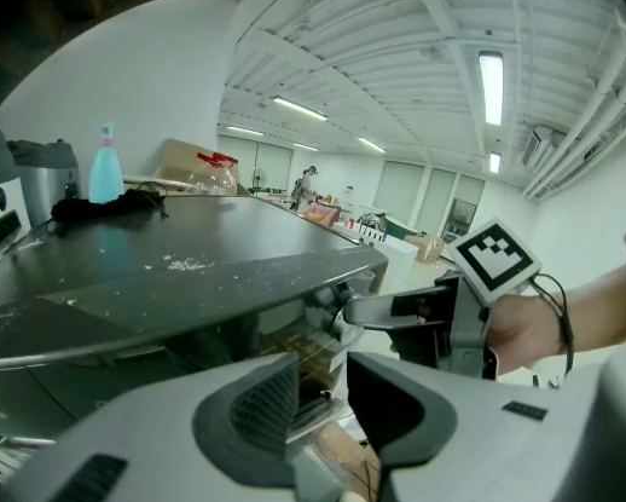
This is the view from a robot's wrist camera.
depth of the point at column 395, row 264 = 104.2 inches.
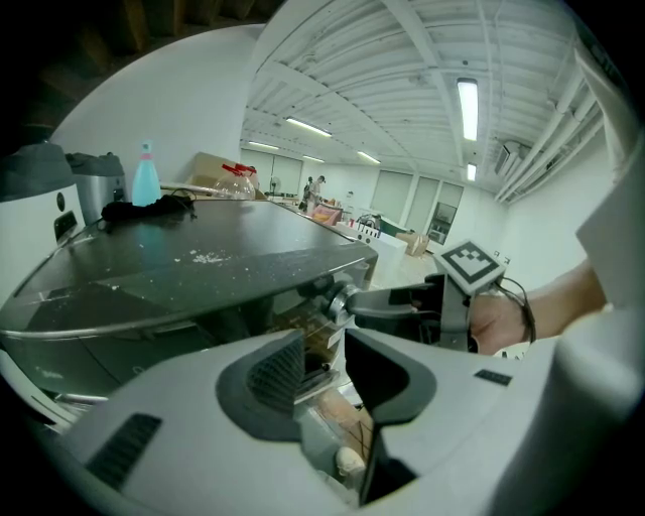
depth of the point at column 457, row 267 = 5.2 inches.
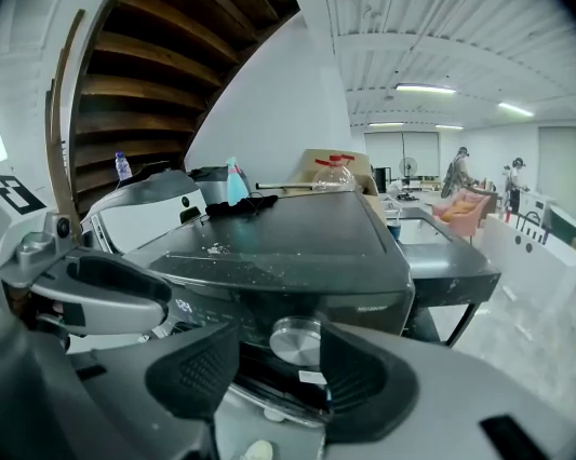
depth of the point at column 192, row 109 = 49.4 inches.
